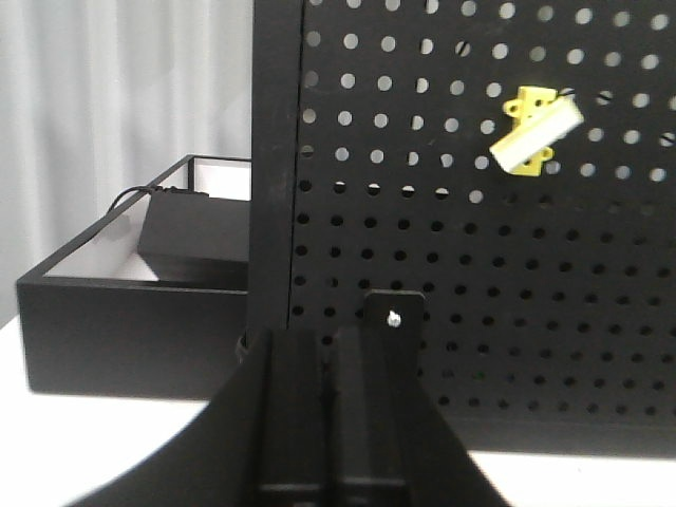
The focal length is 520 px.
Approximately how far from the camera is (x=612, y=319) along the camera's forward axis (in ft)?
0.854

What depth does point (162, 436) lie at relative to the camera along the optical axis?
28.6 centimetres

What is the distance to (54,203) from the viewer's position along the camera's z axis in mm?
968

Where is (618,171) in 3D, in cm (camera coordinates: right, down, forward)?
(13.2, -2.7, 23.8)

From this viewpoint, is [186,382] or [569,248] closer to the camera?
[569,248]

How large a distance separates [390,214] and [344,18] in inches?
3.45

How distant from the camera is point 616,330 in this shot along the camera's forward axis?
26.5cm

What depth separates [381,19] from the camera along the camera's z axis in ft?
0.711

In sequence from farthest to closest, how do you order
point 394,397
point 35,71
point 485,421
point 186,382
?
point 35,71 → point 186,382 → point 485,421 → point 394,397

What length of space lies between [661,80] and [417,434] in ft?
0.722

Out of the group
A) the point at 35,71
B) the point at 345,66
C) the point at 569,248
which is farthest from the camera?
the point at 35,71

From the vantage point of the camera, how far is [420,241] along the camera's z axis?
0.811 feet

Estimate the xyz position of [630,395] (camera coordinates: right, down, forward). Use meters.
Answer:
(0.159, 0.087, 0.275)

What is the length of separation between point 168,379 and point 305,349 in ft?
0.757

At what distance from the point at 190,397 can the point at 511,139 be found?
0.744 feet

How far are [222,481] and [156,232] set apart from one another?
252 mm

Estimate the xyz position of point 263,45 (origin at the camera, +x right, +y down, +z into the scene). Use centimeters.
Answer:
(-2.6, -7.7, 21.7)

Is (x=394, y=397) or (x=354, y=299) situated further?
(x=354, y=299)

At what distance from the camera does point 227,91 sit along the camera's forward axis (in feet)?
3.018

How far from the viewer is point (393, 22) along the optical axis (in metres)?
0.217

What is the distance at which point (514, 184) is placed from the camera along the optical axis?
0.238m

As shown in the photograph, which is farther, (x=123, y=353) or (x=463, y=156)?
(x=123, y=353)

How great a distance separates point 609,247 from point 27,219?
3.260ft
